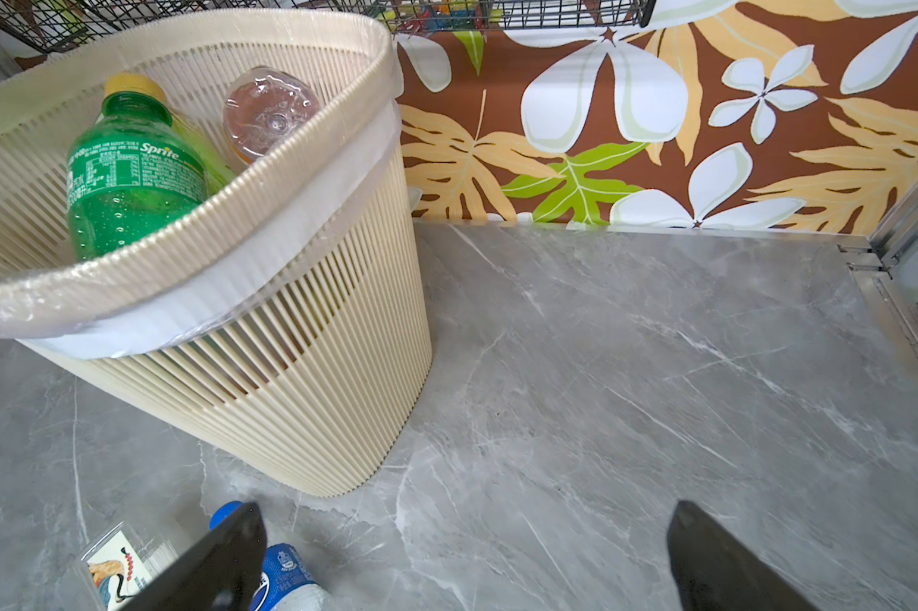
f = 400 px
### Suppose a robot drags the beige slatted bin at <298, 383> a little to the right. Relative to the image, is that toward the centre or away from the centre?
toward the centre

### If horizontal pixel positions are counted from the image's left edge, is the green bottle at <135, 168>'s value larger or smaller than the gripper's?
smaller

### Which way should the gripper move sideways to back away from the green bottle at <135, 168>, left or right, from the camera's view?
right

